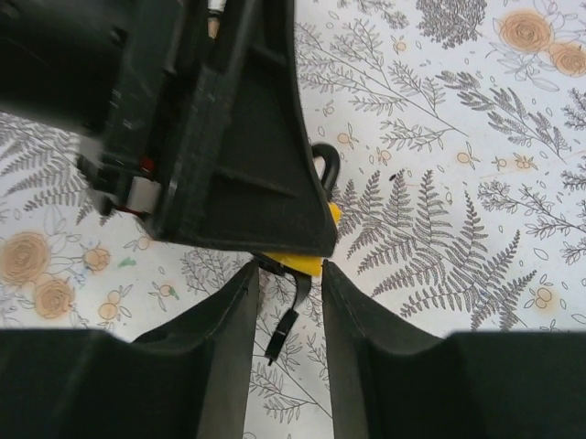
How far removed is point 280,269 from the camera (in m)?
0.160

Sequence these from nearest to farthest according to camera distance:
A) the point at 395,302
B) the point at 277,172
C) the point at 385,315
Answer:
the point at 385,315
the point at 277,172
the point at 395,302

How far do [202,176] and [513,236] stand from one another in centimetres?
22.7

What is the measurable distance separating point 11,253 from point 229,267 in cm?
16.4

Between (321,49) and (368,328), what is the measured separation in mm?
272

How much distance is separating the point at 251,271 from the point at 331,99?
0.194 meters

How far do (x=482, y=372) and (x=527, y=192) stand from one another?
266mm

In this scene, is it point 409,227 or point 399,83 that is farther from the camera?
point 399,83

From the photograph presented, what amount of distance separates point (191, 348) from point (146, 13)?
0.084m

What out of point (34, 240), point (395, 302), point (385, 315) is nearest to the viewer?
point (385, 315)

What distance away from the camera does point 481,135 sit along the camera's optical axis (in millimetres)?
264

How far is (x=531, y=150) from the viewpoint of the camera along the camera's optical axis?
0.258m

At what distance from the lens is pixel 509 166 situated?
10.08 inches

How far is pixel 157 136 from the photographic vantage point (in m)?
0.108

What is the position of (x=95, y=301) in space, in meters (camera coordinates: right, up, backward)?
(-0.137, -0.054, -0.248)

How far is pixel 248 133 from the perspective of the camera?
0.120 meters

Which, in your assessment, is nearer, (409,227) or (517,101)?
(409,227)

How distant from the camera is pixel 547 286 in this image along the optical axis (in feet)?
0.760

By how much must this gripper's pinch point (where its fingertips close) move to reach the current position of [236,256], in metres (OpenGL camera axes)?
(-0.038, -0.004, -0.101)

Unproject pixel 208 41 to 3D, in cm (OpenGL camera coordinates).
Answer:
(-2.5, 5.4, -10.6)

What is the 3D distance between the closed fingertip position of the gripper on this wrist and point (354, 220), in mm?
114

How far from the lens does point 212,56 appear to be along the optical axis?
0.101m

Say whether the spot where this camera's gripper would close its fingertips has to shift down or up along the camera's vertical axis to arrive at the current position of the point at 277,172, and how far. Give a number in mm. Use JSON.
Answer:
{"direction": "up", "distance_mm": 38}

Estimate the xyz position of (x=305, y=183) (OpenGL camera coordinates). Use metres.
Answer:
(0.005, 0.016, -0.141)

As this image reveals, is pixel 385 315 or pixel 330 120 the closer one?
pixel 385 315

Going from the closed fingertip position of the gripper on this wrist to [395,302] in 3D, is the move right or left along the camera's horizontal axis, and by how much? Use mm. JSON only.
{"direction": "right", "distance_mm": 68}

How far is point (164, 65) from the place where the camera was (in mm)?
96
